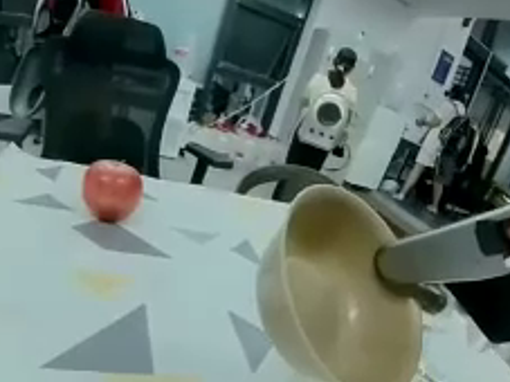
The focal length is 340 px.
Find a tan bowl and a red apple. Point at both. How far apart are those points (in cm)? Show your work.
Tan bowl: at (333, 320), depth ≈ 19.7 cm
Red apple: at (108, 187), depth ≈ 40.7 cm
Offset across the image ≈ 23.0 cm
Depth offset = 40.7 − 19.7 = 21.0 cm
Straight-line distance = √(offset across the image² + depth offset²) = √(23.0² + 21.0²) = 31.1 cm
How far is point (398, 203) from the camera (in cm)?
372.4
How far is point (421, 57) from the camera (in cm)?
356.7
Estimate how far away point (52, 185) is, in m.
0.478
